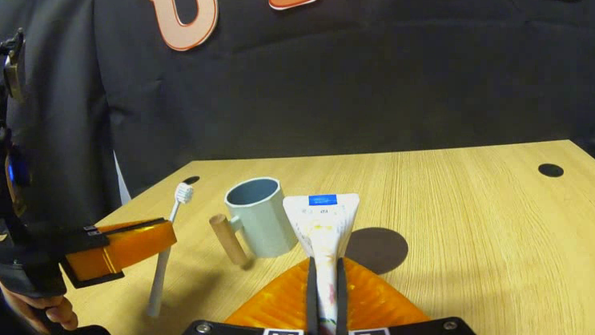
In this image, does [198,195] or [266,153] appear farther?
[266,153]

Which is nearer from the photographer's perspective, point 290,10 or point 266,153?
point 290,10

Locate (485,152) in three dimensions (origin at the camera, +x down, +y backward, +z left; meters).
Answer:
(-0.028, -0.425, -0.385)

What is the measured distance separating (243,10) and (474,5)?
1.503ft

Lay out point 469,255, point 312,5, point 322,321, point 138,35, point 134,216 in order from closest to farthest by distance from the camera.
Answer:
point 322,321, point 469,255, point 312,5, point 134,216, point 138,35

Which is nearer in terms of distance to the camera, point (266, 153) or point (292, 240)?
point (292, 240)

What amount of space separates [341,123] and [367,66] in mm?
155

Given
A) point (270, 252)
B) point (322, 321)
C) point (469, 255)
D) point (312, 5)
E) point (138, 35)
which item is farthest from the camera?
point (138, 35)

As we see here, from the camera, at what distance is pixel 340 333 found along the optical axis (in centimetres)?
7.4

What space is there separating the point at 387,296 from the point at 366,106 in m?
0.46

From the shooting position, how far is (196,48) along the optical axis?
1.803 ft

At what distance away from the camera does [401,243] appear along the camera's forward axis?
293 mm

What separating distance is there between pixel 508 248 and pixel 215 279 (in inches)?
14.71

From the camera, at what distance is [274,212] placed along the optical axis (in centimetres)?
29.9

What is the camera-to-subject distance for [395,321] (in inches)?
3.05

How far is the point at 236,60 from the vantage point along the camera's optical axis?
53.0cm

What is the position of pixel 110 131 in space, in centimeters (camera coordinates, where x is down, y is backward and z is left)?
(-13.1, -74.2, 68.7)

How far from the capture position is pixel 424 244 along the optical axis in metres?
0.28

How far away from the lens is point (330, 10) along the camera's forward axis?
387mm

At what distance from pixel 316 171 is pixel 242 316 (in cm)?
46.2

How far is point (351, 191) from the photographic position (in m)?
0.44

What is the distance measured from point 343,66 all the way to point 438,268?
42.2 centimetres

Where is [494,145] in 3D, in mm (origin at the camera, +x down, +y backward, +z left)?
(-46, -433, -422)
